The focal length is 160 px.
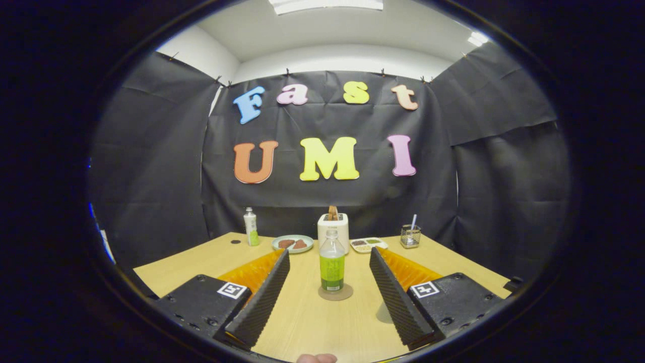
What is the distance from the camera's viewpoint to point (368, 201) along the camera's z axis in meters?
0.893

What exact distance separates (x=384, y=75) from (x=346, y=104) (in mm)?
554

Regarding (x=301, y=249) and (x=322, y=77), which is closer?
(x=301, y=249)

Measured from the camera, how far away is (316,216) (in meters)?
0.889

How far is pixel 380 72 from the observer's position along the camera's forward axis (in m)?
1.050

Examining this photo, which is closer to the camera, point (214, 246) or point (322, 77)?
point (214, 246)

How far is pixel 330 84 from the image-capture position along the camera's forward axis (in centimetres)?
99.6

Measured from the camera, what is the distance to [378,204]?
89.2 cm

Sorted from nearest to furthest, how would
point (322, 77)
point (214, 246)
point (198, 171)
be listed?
point (214, 246) < point (198, 171) < point (322, 77)

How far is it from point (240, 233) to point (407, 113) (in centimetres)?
147.9

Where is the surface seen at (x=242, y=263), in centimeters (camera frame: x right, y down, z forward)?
(-31.3, 33.4, 46.7)

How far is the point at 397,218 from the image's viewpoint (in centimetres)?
88.4

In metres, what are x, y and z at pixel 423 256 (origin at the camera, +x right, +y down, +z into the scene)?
(0.354, 0.303, 0.465)

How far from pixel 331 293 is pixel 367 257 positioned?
0.259m

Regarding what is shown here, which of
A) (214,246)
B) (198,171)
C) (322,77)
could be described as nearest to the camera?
(214,246)

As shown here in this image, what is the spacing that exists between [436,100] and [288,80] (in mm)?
1236

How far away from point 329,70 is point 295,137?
2.744 feet

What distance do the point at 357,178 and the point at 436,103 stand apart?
1.028 m

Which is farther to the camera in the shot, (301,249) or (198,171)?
(198,171)

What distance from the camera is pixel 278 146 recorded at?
0.952 meters

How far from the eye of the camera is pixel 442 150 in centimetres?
89.7

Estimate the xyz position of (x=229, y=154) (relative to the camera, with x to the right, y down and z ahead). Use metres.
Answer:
(-0.656, -0.237, 0.929)

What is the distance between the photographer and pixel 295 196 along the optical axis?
0.904 meters
